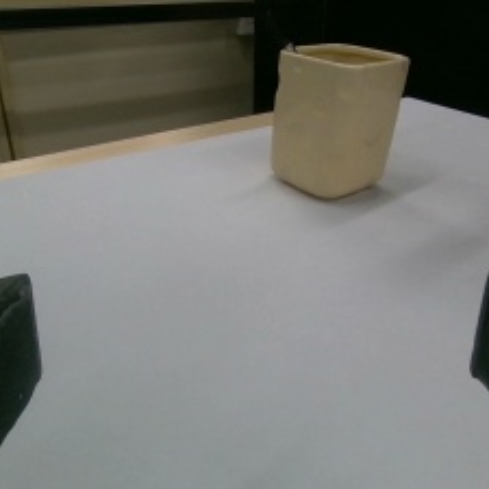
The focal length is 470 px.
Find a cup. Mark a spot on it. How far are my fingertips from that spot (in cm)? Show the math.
Where the fingertips would meet: at (249, 292), depth ≈ 11.4 cm
Cup: at (335, 118), depth ≈ 35.2 cm
Ahead = object depth − fingertip depth = 35.2 − 11.4 = 23.8 cm
Right of the fingertips ≈ 8.5 cm
Down from the fingertips ≈ -11.5 cm
Total distance = √(ahead² + right² + down²) = √(23.8² + 8.5² + (-11.5)²) = 27.8 cm
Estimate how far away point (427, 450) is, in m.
0.20
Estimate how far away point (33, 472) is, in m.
0.18
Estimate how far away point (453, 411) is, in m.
0.21
